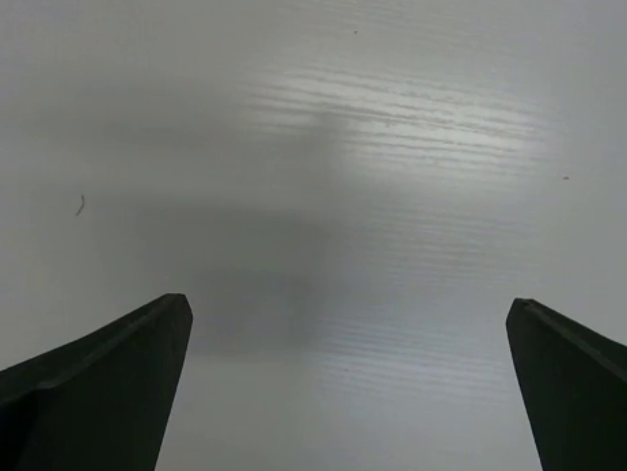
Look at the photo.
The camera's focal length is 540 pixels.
Query: Can you tell how far the spot at pixel (149, 79) is from the camera?
Result: 26.4 cm
Query: From where this photo was taken, how far away is the spot at pixel (88, 3)?
Result: 25.8 cm
Query: What's the camera depth reading for the spot at pixel (242, 359)?
Result: 29.2 cm
Query: what is distance of the spot at pixel (33, 130) to the camera
Result: 27.0 cm
Query: What's the distance between the spot at pixel (323, 92) and the spot at pixel (254, 190)?
Result: 6.0 cm
Query: Say the depth of the spot at pixel (254, 190).
Result: 27.4 cm
Query: Any idea how far the spot at pixel (322, 390) is from the spot at pixel (149, 79)?
Result: 18.4 cm
Query: How far away does the spot at pixel (323, 92) sit from the point where this was shot?
Result: 26.4 cm
